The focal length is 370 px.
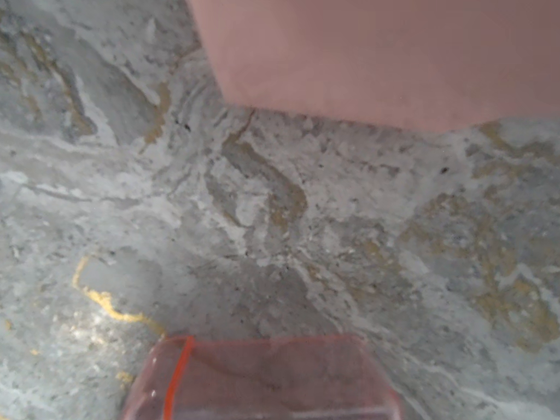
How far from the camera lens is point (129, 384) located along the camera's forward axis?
92 millimetres

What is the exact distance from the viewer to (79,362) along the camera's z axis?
91 mm

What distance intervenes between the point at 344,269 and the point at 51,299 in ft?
0.251

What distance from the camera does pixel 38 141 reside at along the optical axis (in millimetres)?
88

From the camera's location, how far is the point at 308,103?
9.4 cm

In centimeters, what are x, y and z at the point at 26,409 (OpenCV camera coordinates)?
(-6.8, 5.0, 9.0)

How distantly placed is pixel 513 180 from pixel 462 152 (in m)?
0.016

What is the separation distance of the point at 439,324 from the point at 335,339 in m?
0.029

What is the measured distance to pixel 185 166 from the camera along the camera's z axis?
0.092 meters

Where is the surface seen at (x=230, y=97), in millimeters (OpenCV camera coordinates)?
(-13, -26, 93)

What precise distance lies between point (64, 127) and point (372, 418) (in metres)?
0.094

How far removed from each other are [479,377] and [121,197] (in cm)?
10.7

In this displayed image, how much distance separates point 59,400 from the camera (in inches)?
3.57

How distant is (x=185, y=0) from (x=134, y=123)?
30 mm

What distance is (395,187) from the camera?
0.322ft

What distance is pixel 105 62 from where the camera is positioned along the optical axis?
90 millimetres

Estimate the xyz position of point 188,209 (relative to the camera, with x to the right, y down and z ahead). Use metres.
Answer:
(-0.024, 0.000, 0.093)

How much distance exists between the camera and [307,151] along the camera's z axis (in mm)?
96
